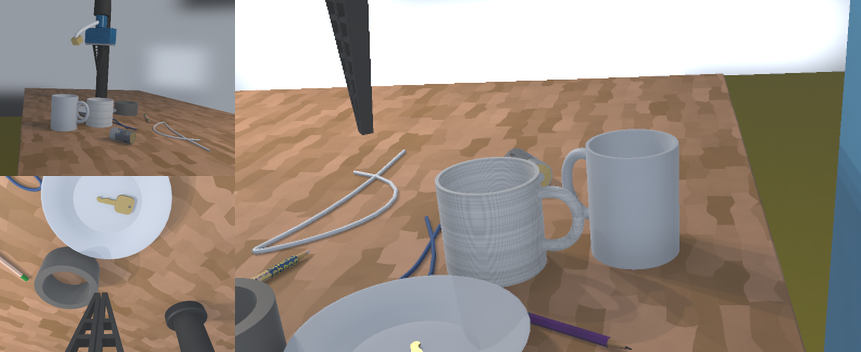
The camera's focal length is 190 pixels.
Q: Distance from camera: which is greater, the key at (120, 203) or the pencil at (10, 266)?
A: The pencil
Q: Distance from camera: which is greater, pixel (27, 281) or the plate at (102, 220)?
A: Pixel (27, 281)
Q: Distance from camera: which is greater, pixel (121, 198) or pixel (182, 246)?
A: Pixel (182, 246)
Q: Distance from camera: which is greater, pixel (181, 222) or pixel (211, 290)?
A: Pixel (211, 290)
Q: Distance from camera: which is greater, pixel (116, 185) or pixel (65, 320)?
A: Pixel (65, 320)
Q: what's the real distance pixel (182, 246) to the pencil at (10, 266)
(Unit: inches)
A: ~11.6 inches
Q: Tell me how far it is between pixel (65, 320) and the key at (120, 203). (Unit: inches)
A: ~12.0 inches
